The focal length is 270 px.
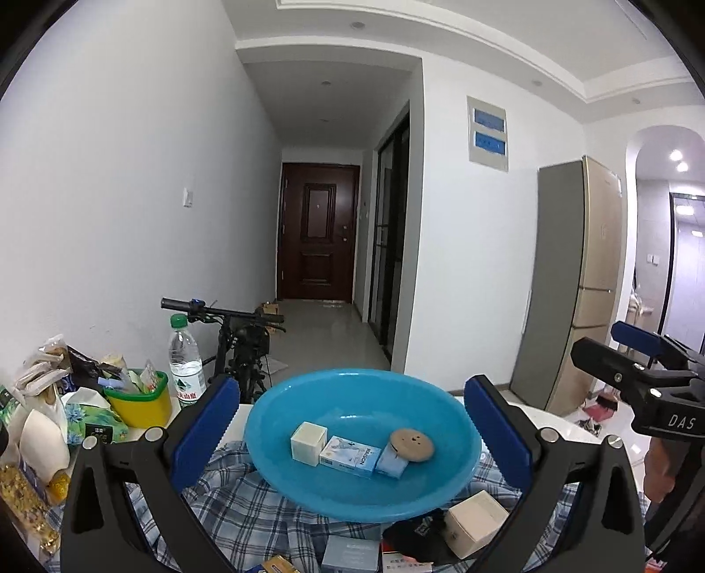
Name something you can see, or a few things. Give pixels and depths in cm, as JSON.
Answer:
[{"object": "basin", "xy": [309, 397], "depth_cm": 47.7}]

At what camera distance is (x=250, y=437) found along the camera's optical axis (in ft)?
1.01

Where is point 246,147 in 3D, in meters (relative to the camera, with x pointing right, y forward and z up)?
(-0.907, 1.943, 1.292)

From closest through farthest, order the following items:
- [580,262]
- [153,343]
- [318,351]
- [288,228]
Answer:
[153,343], [580,262], [318,351], [288,228]

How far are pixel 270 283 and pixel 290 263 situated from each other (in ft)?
1.97

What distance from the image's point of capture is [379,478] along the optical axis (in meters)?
0.36

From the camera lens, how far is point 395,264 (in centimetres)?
247.1

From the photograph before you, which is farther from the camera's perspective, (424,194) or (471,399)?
(424,194)

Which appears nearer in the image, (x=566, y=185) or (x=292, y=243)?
(x=566, y=185)

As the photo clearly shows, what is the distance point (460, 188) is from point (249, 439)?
1.68m

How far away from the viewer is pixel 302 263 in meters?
4.17

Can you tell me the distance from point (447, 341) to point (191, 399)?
1625mm

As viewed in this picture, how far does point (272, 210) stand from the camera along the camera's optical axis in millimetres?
3433

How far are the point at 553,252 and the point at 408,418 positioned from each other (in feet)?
5.46

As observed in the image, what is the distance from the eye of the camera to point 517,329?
176.5 cm

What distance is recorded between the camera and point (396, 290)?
241.5 cm

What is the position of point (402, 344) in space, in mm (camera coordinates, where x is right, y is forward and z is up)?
(345, 1815, -319)

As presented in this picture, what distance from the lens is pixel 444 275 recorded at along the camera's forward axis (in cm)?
161.7
